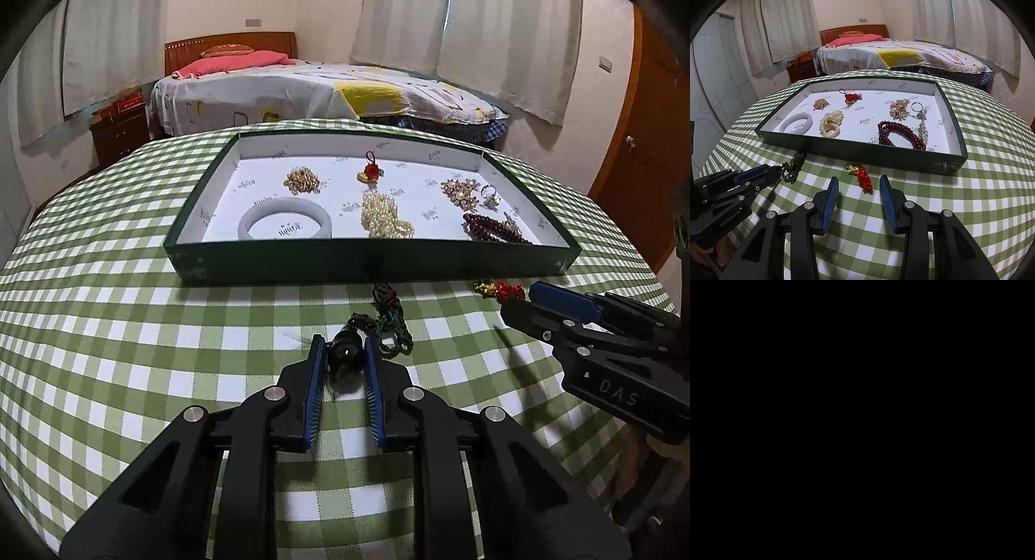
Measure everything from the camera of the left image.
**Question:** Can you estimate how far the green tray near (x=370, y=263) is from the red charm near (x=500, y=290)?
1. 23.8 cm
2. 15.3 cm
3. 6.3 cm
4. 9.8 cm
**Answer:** 4. 9.8 cm

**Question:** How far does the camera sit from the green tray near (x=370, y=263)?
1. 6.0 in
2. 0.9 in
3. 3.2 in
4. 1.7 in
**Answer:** 1. 6.0 in

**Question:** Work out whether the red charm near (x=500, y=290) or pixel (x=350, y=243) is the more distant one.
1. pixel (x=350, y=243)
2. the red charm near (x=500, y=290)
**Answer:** 2. the red charm near (x=500, y=290)

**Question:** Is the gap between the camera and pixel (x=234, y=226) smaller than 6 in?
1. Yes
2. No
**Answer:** 2. No

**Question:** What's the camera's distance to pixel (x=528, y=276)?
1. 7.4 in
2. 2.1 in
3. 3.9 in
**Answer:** 1. 7.4 in

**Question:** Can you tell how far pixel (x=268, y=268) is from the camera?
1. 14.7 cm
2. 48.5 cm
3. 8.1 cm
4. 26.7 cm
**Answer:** 1. 14.7 cm

